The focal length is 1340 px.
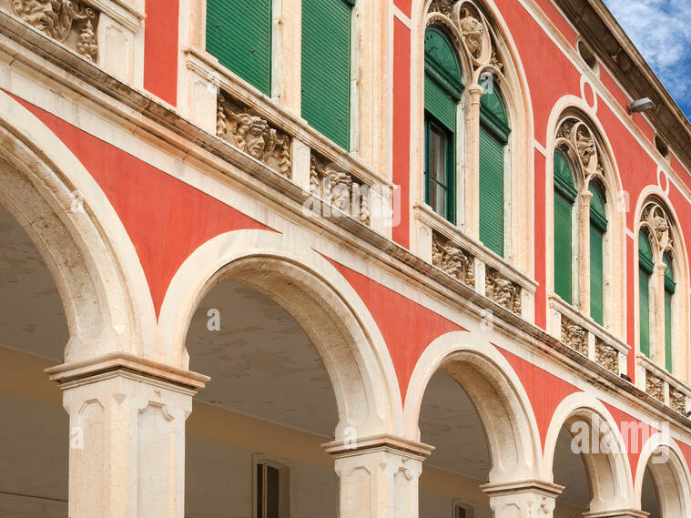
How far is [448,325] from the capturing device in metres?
13.5

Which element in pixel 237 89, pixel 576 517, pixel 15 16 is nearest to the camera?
pixel 15 16

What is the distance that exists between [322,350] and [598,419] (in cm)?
674

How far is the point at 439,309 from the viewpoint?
527 inches

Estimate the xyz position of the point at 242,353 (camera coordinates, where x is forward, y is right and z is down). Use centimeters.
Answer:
(1509, -115, 106)

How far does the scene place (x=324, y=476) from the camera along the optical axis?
66.9ft

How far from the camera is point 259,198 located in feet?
34.6

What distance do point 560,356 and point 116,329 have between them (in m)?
8.44

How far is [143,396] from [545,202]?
9142 mm

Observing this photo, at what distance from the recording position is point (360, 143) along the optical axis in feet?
41.1

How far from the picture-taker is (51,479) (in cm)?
1515

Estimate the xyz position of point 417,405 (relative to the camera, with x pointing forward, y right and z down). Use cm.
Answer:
(1255, 67, 137)

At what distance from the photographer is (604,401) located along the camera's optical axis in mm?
17693

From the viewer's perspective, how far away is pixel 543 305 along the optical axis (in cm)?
1636

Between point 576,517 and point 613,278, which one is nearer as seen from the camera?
point 613,278

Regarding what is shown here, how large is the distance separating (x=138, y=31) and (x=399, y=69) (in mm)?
4337

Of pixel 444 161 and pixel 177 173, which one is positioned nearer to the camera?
pixel 177 173

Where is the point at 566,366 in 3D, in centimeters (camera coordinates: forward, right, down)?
(1641, 270, 131)

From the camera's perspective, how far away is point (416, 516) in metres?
11.9

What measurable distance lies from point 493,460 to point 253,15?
6.07 m

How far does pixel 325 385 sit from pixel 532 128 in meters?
4.07

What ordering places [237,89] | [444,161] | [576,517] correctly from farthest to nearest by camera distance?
[576,517] → [444,161] → [237,89]

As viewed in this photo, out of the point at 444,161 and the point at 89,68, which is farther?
the point at 444,161
